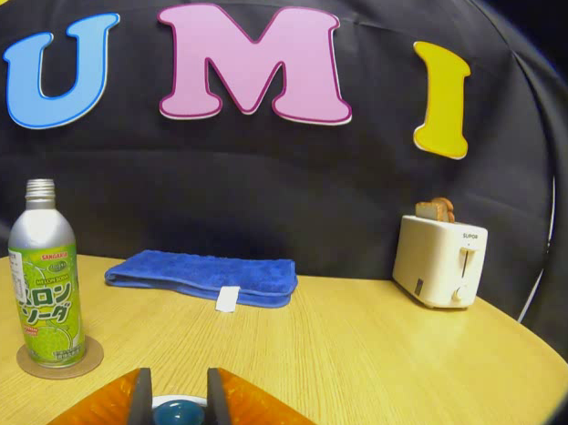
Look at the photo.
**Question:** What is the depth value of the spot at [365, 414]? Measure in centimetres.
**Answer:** 20.0

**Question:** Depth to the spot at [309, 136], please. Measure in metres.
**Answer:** 0.581

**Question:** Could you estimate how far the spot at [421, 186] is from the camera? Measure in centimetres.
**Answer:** 62.7

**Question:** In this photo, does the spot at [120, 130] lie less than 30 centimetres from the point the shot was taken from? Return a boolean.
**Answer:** False

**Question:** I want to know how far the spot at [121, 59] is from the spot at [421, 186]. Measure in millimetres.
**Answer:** 717

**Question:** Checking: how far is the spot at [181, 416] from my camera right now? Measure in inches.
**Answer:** 3.5

